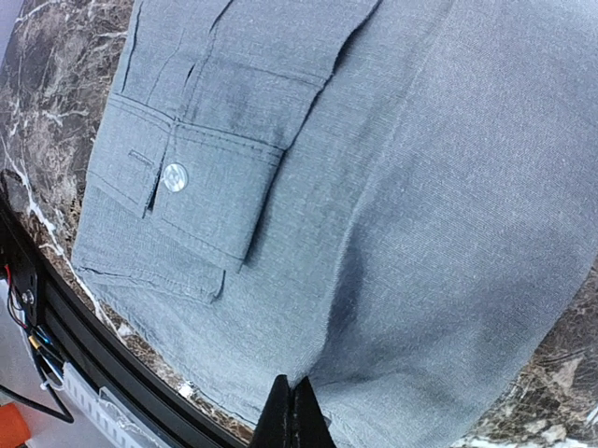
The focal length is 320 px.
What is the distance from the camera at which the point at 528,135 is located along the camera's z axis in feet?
0.282

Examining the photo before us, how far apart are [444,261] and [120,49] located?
0.208 meters

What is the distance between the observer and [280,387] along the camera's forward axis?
0.081 metres

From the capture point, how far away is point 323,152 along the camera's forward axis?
4.56 inches

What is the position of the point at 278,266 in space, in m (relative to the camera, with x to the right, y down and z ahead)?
(-0.005, 0.017, 0.127)

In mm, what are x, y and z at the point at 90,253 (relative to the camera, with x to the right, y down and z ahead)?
(-122, 18, 169)

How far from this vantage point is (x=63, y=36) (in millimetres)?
188

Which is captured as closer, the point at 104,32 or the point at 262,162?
the point at 262,162

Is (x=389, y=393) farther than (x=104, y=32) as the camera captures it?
No

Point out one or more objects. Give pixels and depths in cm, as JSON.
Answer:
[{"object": "white button", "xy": [175, 177], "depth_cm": 13.3}, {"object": "flat cuff", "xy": [202, 177], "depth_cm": 13.0}]

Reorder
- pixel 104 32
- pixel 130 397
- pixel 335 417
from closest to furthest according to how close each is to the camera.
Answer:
pixel 335 417
pixel 104 32
pixel 130 397

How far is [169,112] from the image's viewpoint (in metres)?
0.139

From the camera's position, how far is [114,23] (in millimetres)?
161

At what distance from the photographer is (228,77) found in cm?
12.5

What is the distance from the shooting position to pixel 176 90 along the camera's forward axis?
136mm

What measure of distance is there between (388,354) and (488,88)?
0.104 m

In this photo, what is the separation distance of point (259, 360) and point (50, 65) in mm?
279

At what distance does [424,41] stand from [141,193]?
5.67 inches
